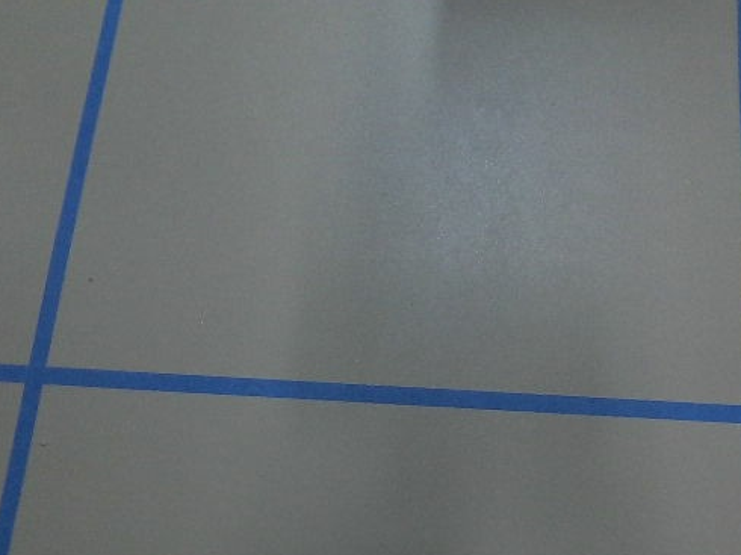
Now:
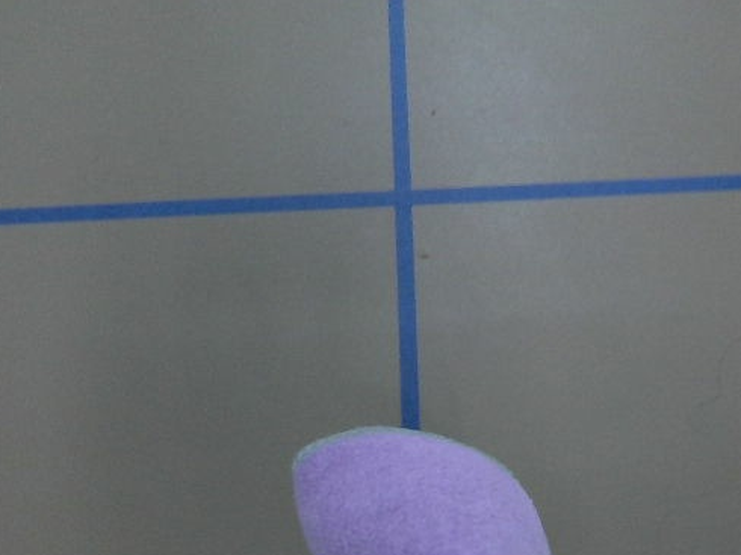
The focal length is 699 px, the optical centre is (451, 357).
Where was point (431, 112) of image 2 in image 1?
[88, 278]
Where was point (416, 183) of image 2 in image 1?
[53, 359]
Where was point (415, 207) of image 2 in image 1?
[45, 387]
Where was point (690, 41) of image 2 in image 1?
[390, 218]
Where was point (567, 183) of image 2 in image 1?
[214, 376]
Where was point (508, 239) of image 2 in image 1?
[134, 435]
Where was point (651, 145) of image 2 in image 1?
[315, 340]
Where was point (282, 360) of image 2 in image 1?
out of view
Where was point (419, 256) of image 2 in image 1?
[36, 444]
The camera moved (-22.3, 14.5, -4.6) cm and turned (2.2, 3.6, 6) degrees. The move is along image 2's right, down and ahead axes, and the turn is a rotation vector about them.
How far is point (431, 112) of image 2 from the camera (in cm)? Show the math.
In image 1: (88, 278)
Lens distortion: small
Without the rotation = (88, 278) rotated by (-2.2, -3.6, -6) degrees = (26, 345)
Parallax in x = 26 − 431 = -405 px
Pixels from centre = 26 − 451 = -425 px
Depth = (focal length × move right − pixels from centre × move ahead) / parallax = (699 × (-22.3) − (-425) × (-4.6)) / (-405) = (-15587.7 − 1955) / (-405) = -17542.7 / (-405) = 43.3 cm
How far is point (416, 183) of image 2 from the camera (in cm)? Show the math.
In image 1: (53, 359)
Lens distortion: small
Without the rotation = (53, 359) rotated by (-2.2, -3.6, -6) degrees = (-4, 432)
Parallax in x = -4 − 416 = -420 px
Pixels from centre = -4 − 451 = -455 px
Depth = (focal length × move right − pixels from centre × move ahead) / parallax = (699 × (-22.3) − (-455) × (-4.6)) / (-420) = (-15587.7 − 2093) / (-420) = -17680.7 / (-420) = 42.1 cm
